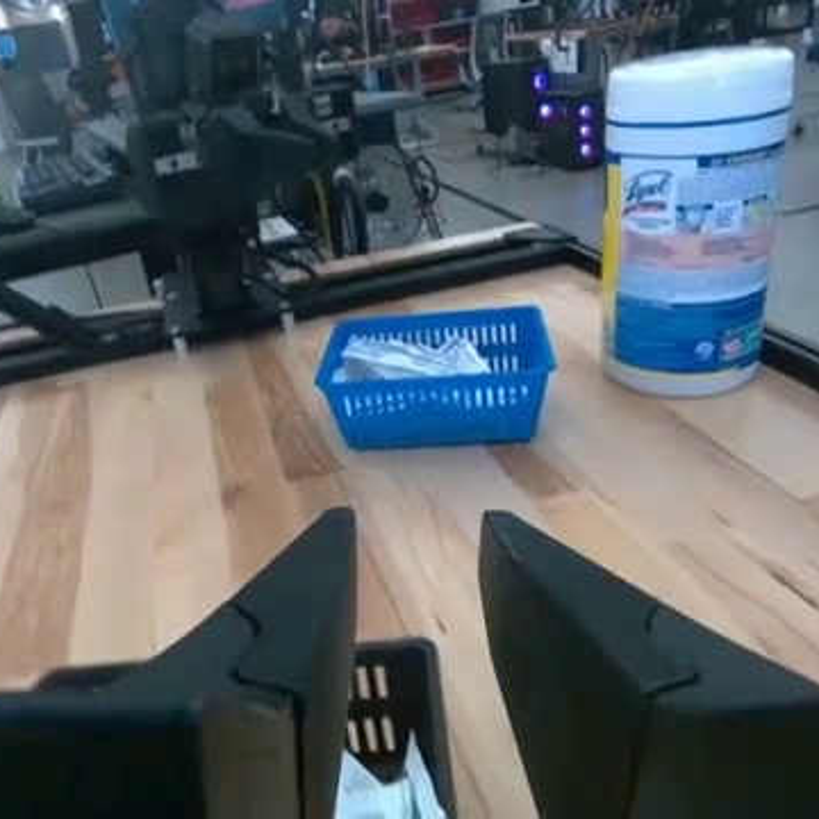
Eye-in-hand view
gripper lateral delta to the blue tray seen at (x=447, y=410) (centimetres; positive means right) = 4.7
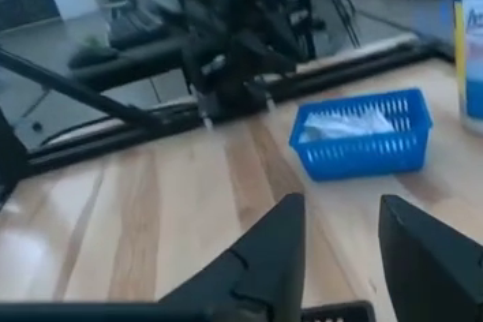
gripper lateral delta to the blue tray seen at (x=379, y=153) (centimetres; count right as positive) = 6.9
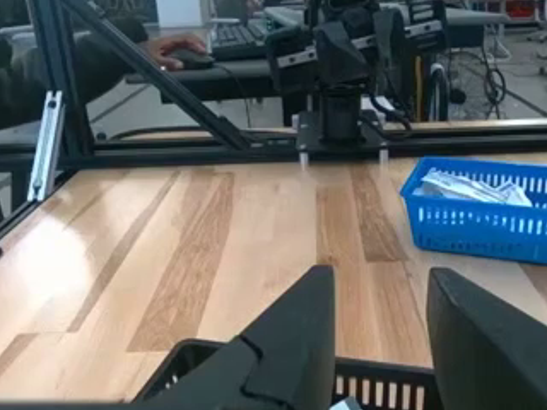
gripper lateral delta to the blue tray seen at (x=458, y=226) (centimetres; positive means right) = 9.6
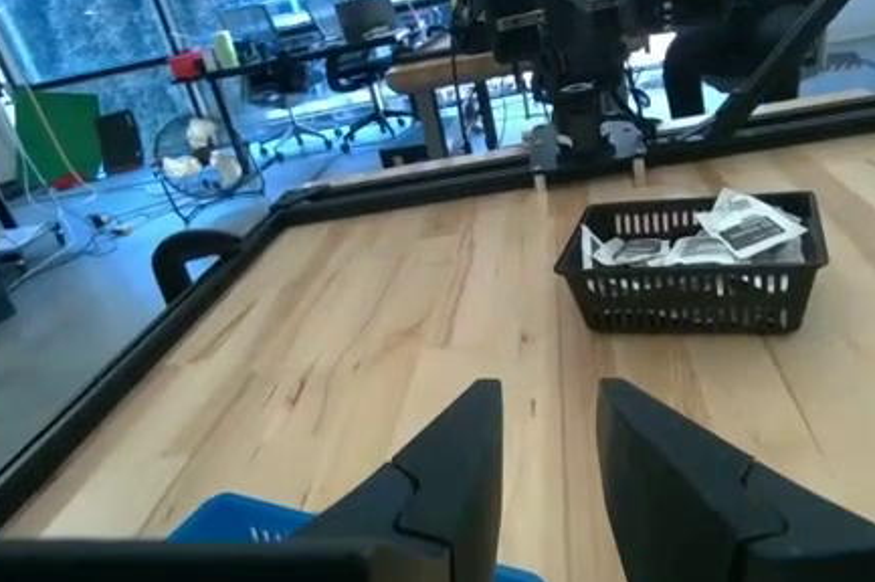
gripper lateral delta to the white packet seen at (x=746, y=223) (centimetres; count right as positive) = 15.7
